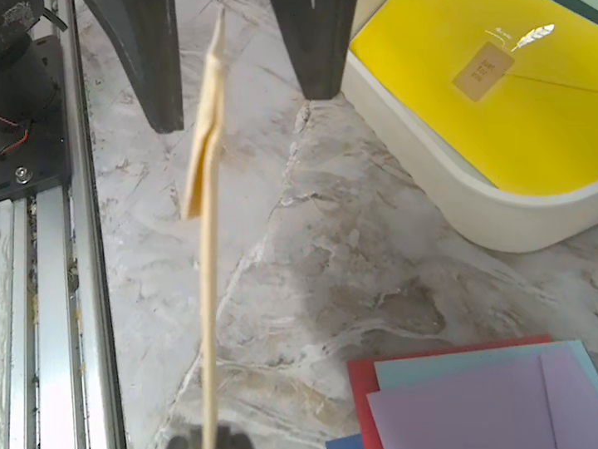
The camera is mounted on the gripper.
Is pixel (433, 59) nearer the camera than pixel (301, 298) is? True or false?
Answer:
False.
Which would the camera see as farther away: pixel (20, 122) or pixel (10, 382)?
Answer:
pixel (20, 122)
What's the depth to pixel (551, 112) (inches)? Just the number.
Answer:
14.7
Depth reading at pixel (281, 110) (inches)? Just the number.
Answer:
17.9
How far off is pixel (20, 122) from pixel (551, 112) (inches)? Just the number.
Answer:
16.0
